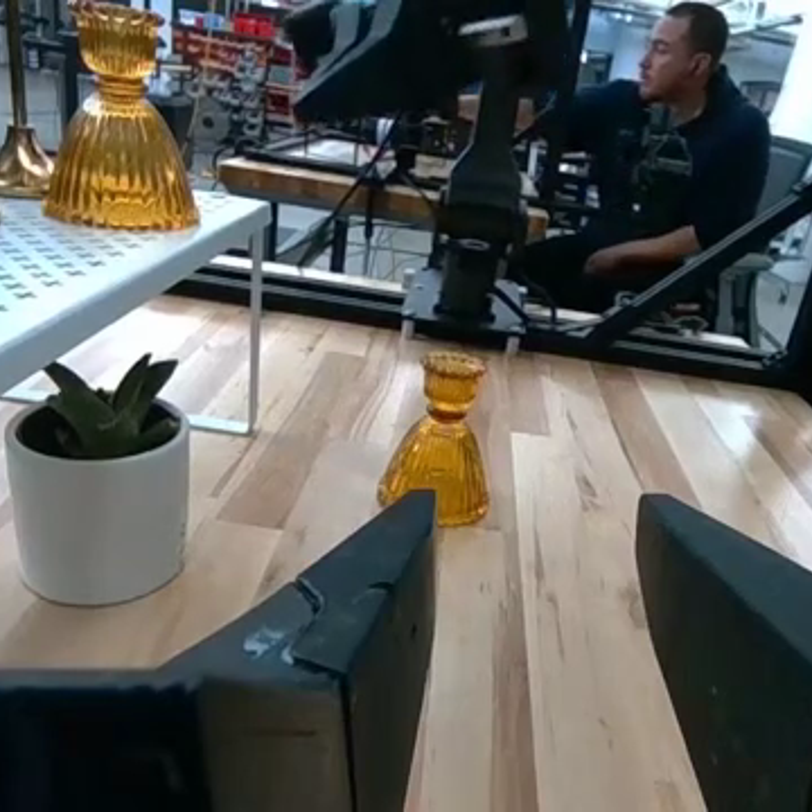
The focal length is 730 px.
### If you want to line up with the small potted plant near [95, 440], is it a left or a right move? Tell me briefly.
Left, as far as I can tell.

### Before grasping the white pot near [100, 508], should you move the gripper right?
No

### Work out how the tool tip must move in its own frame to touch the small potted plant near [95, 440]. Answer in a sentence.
It's 7.2 in to the left, 2.6 in down and 8.0 in forward.

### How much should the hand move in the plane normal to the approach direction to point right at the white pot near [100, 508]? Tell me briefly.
You'd move 6.9 in to the left and 3.6 in down.

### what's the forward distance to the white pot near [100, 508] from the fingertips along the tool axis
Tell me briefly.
About 7.3 in.

